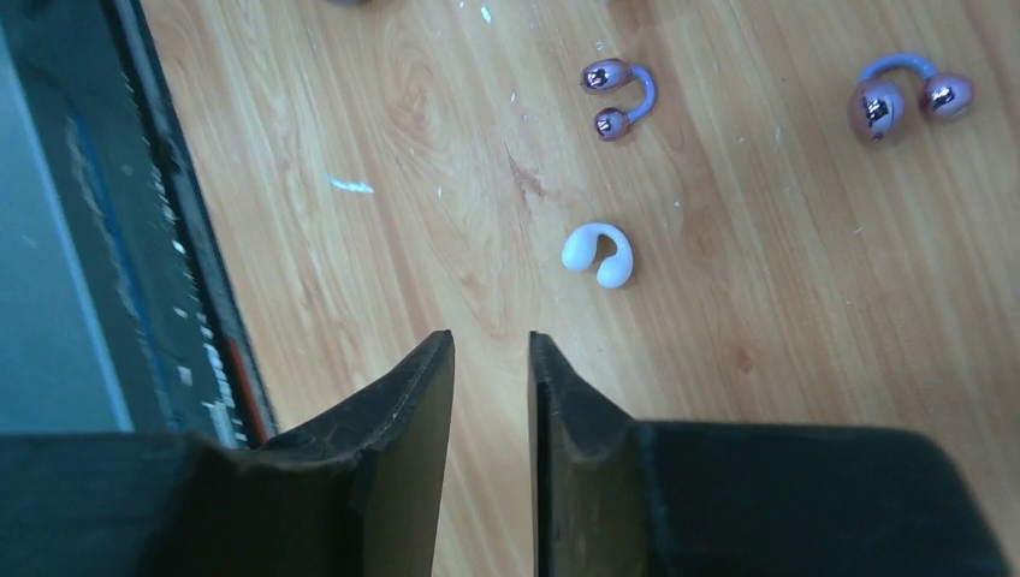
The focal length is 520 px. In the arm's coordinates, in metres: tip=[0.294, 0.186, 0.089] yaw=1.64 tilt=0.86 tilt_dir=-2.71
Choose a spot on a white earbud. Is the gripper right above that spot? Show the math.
White earbud: pixel (582, 241)
Where the gripper would land: (562, 311)
Gap right in the picture ≈ 0.011 m
Gap up in the picture ≈ 0.029 m
Picture right, in the arm's axes = (cos(yaw), sin(yaw)) = (cos(1.64), sin(1.64)) = (-0.069, 0.998)
Picture up, in the arm's axes = (-sin(yaw), cos(yaw)) = (-0.998, -0.069)
Move = gap right × picture right + gap up × picture up = 0.011 × (-0.069, 0.998) + 0.029 × (-0.998, -0.069) = (-0.030, 0.009) m
Target = tip + move = (0.294, 0.186) + (-0.030, 0.009) = (0.264, 0.195) m
Distance to move = √((-0.030)² + 0.009²) = 0.031 m
Lined up (within 0.02 m)? 0.031 ≥ 0.02, so no
